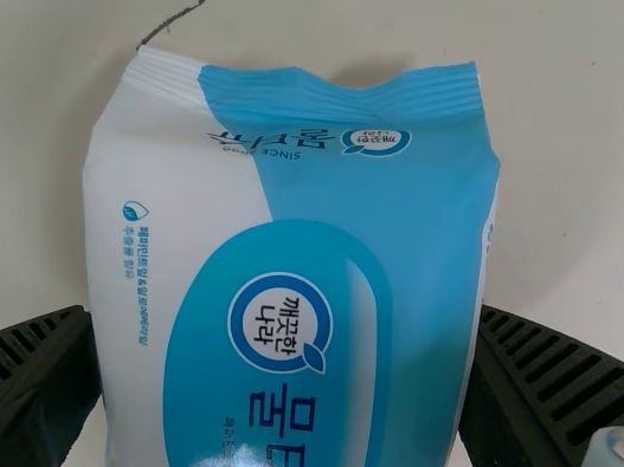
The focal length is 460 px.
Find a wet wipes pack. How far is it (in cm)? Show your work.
Pixel: (289, 225)
Opposite edges: (92, 307), (478, 307)
Size in pixels = 478 - 92 = 386 px
Actual size ≈ 7.4 cm
Distance = focal length * actual size / size in pixels = 460 * 7.4 / 386 = 8.8 cm
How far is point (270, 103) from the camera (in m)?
0.097
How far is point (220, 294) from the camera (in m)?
0.083
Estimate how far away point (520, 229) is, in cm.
12.8
